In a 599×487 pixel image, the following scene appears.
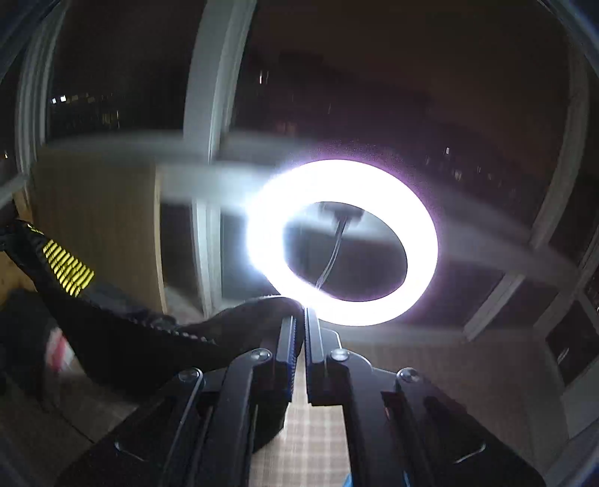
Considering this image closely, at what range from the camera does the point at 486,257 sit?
1.573 ft

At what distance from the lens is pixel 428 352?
0.647 m

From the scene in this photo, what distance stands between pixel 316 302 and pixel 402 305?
0.147 m

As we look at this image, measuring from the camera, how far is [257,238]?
0.327 m

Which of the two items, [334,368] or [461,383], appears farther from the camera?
[461,383]

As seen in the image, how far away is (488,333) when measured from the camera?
74.9 cm

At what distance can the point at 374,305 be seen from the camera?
34.6 centimetres

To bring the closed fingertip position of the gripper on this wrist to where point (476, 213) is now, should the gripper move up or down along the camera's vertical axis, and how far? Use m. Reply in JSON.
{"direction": "up", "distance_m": 0.130}

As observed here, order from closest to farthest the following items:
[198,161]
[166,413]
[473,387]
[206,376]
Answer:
1. [166,413]
2. [206,376]
3. [198,161]
4. [473,387]

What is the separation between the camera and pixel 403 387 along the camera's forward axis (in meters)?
0.060

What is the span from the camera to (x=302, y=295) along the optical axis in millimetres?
399

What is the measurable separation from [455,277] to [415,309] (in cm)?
16.7

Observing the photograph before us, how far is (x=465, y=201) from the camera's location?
0.433 m

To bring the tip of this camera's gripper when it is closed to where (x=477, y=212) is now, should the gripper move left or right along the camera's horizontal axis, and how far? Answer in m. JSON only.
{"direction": "right", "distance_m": 0.445}

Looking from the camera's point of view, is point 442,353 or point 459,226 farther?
point 442,353

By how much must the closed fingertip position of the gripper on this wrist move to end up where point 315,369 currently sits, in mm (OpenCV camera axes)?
(5, 7, -53)

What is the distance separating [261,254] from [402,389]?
0.999ft

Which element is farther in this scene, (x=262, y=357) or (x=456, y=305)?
(x=456, y=305)

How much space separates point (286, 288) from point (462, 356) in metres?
0.760

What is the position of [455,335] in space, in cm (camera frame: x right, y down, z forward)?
(63.2, 33.6, 72.2)

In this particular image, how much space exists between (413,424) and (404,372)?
2.4 centimetres

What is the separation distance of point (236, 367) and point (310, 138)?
0.409 meters

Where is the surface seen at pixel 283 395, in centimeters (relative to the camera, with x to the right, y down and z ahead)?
(-0.5, 5.0, 6.9)

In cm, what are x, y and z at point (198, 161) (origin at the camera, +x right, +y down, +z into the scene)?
(-17.9, -16.2, 36.5)

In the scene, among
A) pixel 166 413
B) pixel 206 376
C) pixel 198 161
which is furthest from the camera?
pixel 198 161

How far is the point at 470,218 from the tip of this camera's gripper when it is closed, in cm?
53.8

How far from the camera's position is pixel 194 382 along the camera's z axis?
6.3cm
